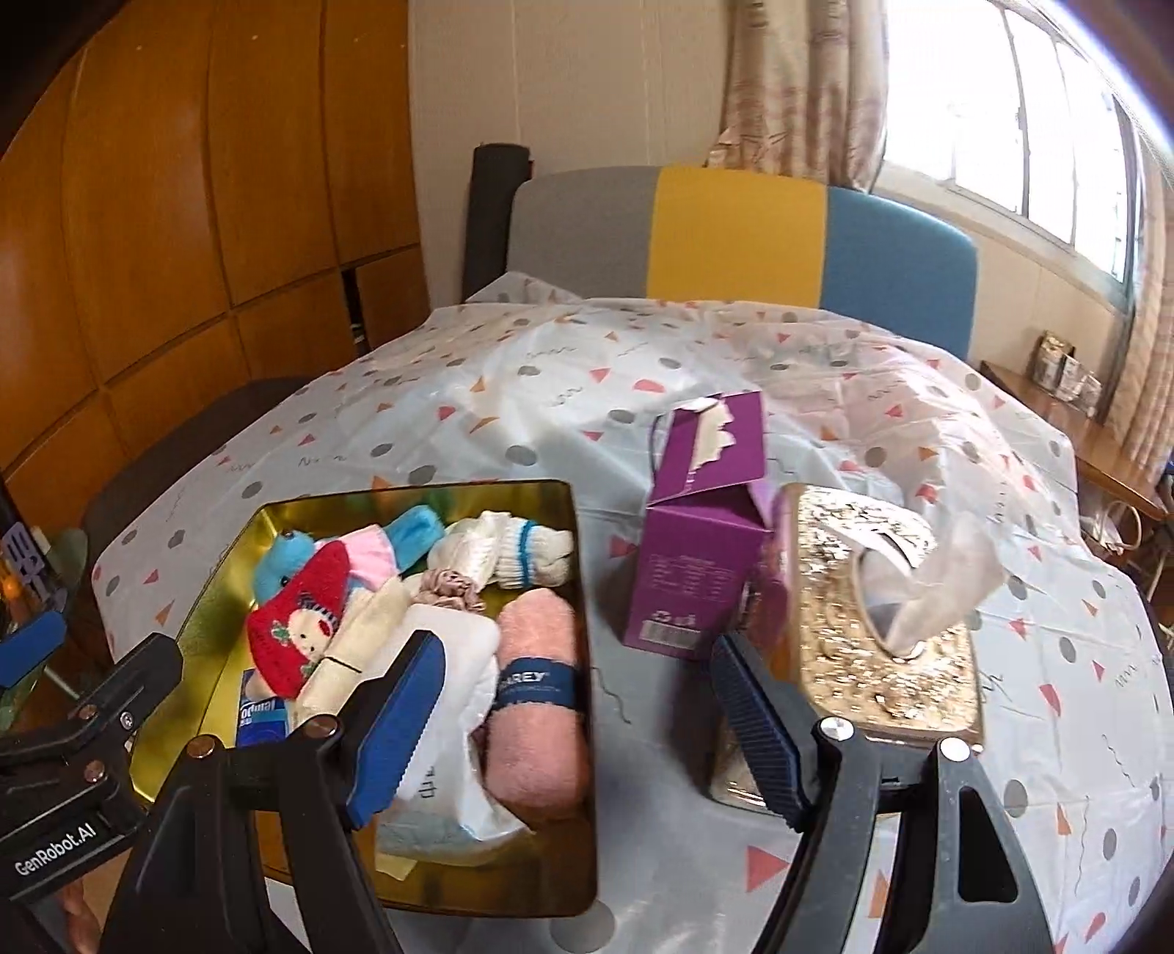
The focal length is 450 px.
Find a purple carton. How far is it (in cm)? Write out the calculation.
Pixel: (706, 518)
Edge pixels: (645, 512), (768, 532)
Apparent size = sqrt((768 - 645)^2 + (532 - 512)^2) = 125 px
Real size ≈ 5.8 cm
Depth = focal length * real size / apparent size = 450 * 5.8 / 125 = 20.9 cm
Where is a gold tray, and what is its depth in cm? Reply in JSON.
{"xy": [544, 875], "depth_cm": 16.3}
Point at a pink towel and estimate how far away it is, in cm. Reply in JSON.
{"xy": [536, 759], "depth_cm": 18.0}
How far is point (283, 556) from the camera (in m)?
0.247
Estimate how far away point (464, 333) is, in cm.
81.7
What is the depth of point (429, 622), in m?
0.216
